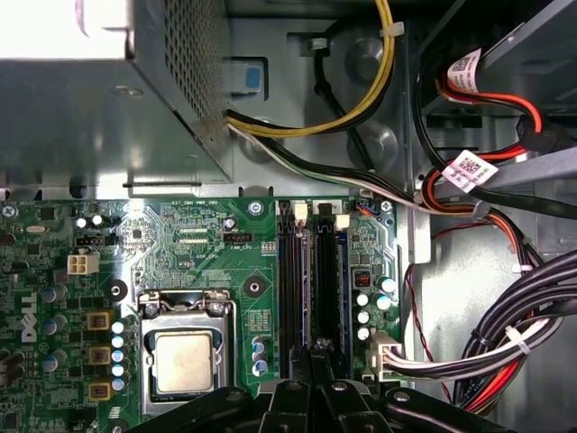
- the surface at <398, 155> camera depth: 212 mm
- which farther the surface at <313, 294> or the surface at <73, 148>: The surface at <313, 294>
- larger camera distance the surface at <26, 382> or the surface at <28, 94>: The surface at <26, 382>
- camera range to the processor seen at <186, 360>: 189 mm
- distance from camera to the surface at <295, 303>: 193 mm
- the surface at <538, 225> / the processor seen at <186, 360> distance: 186 mm
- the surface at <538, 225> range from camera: 162 mm
